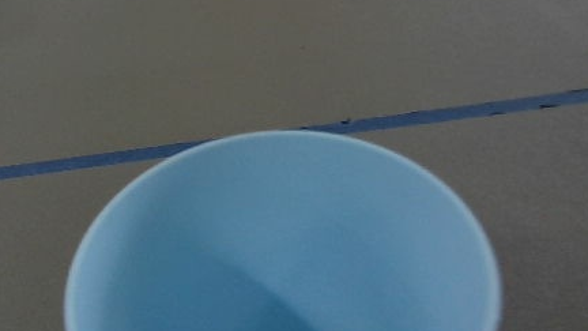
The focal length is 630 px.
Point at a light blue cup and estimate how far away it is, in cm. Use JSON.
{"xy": [281, 273], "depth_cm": 16.7}
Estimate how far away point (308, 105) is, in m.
0.311
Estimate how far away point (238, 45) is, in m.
0.371
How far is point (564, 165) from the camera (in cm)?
25.3
